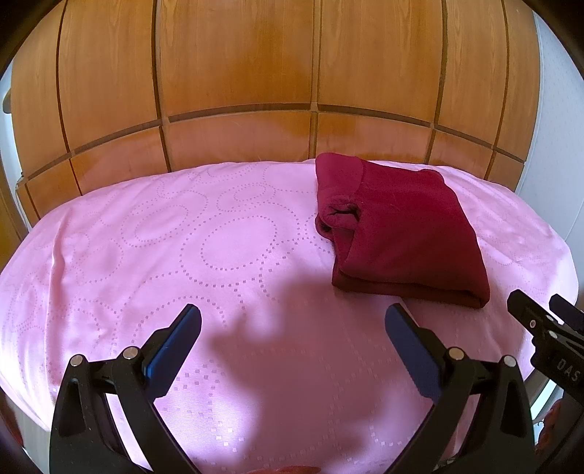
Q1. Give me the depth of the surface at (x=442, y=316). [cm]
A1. Roughly 19.3 centimetres.

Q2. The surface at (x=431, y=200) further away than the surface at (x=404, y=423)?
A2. Yep.

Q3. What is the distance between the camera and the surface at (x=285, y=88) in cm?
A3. Roughly 42.9 centimetres.

